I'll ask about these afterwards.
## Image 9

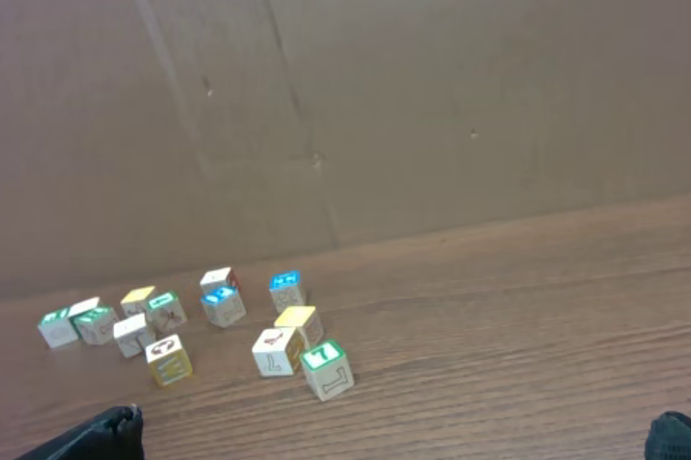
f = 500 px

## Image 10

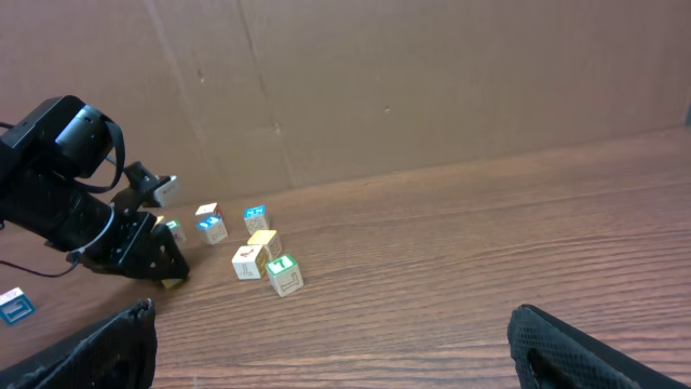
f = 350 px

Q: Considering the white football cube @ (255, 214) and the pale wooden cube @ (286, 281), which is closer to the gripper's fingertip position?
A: the pale wooden cube
